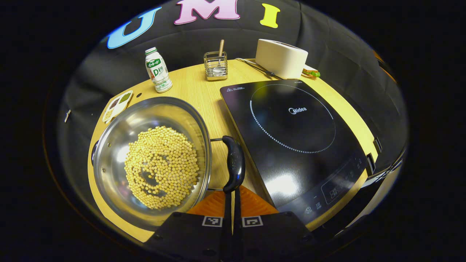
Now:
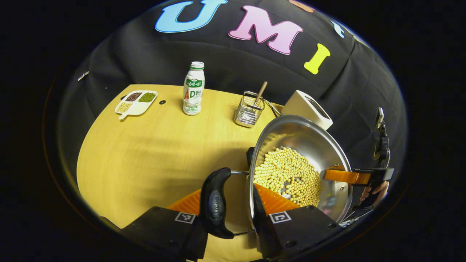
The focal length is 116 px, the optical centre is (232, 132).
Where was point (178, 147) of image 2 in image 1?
hidden
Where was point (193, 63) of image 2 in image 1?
[146, 51]
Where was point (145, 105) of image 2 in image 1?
[124, 103]
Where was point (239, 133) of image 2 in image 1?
[213, 86]
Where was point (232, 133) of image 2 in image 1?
[207, 88]
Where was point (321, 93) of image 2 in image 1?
[293, 42]
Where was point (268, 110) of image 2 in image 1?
[241, 64]
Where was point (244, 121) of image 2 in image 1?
[215, 75]
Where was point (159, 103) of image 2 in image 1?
[136, 97]
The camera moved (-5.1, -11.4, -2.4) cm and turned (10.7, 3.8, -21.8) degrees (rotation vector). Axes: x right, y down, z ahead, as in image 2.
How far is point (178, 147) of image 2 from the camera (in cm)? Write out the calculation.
Match in image 1: hidden, so can't triangulate
Estimated depth ~ 28.4 cm
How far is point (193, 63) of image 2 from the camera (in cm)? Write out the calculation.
Match in image 1: (146, 51)
Lens distortion: too large to triangulate
Estimated depth ~ 25.0 cm
